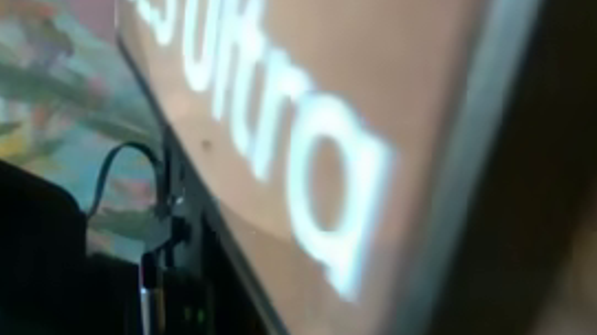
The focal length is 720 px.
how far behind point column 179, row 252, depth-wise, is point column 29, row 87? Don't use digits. sixty-seven centimetres
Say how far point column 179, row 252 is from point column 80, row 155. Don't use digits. eighty-eight centimetres
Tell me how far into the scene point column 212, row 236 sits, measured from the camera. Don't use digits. forty-three centimetres
